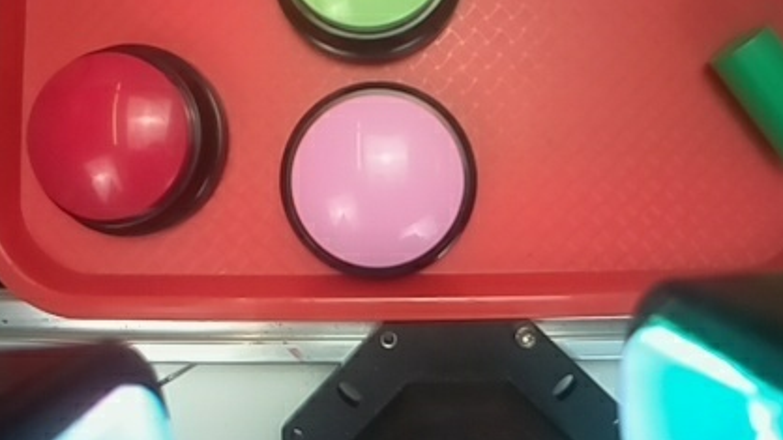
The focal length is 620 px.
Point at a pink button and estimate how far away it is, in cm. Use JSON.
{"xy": [381, 178], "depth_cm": 25.0}
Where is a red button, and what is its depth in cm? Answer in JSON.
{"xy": [113, 135], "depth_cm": 24.6}
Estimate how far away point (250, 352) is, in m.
0.274
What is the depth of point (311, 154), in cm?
25.0
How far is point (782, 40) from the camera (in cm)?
28.9
